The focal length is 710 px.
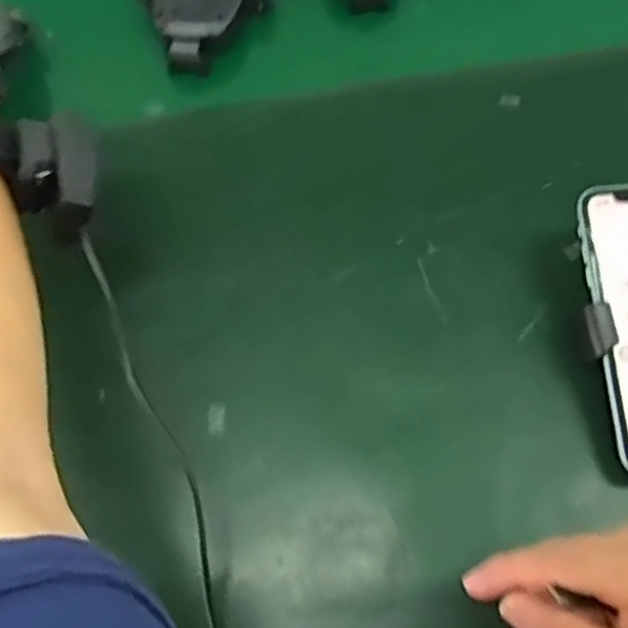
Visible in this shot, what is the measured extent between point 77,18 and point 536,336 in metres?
0.516

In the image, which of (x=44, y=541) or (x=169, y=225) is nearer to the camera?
(x=44, y=541)

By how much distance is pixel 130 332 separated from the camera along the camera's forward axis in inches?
16.71

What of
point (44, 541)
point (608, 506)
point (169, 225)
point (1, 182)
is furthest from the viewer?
point (169, 225)

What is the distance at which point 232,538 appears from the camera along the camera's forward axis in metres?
0.388

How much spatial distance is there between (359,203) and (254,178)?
6.9 cm

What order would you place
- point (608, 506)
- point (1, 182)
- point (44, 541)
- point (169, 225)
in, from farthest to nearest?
point (169, 225)
point (608, 506)
point (1, 182)
point (44, 541)

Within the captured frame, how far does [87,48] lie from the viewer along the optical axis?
65.4cm

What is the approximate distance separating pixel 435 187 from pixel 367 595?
0.235m

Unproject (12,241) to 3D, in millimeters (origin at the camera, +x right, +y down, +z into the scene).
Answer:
(-137, -36, 328)

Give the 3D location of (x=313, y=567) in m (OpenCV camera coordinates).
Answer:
(0.001, 0.119, 0.373)

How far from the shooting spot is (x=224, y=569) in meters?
0.379

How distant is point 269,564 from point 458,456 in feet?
0.358

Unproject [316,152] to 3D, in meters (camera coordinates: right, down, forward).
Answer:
(0.002, -0.106, 0.443)

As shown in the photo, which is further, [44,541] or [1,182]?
[1,182]

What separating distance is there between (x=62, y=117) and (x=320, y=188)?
163 mm

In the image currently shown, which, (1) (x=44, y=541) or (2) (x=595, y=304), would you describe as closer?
(1) (x=44, y=541)

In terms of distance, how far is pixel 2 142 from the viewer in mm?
334

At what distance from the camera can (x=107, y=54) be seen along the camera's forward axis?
0.663m

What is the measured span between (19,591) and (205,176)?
0.278m

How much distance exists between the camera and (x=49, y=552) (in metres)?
0.230

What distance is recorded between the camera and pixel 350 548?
0.374m

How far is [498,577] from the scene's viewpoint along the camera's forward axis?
32.3 centimetres
